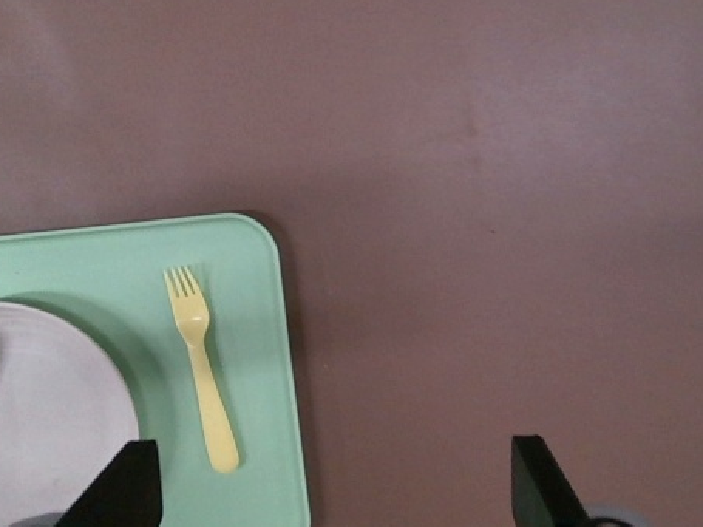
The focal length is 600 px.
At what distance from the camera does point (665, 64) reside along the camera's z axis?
0.396 m

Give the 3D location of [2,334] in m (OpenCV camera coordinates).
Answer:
(-0.260, 0.052, 0.457)

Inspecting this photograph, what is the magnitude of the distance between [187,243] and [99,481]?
1.046 ft

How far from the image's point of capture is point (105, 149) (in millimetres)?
432

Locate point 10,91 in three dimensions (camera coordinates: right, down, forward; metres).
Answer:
(-0.245, -0.124, 0.430)

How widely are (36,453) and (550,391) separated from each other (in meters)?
0.390

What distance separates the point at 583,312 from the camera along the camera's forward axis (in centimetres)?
42.8

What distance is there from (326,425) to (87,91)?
299mm

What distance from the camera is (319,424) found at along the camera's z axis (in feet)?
1.496

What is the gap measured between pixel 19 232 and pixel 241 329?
179mm

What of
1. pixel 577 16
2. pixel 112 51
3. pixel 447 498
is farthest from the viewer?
pixel 447 498

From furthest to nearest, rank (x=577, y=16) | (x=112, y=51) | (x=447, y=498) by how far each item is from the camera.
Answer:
1. (x=447, y=498)
2. (x=112, y=51)
3. (x=577, y=16)

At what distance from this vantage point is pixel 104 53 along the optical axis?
421 millimetres

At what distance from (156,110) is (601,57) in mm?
315

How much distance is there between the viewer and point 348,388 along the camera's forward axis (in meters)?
0.450

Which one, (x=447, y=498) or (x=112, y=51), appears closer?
(x=112, y=51)

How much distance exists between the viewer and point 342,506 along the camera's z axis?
465 millimetres

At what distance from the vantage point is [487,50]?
0.403 meters

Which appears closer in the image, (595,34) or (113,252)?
(595,34)

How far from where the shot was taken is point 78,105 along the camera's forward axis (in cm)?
42.9

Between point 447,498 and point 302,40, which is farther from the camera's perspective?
point 447,498

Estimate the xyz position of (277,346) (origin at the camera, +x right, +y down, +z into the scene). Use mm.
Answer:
(-54, 61, 445)

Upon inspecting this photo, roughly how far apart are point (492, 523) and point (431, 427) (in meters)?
0.089
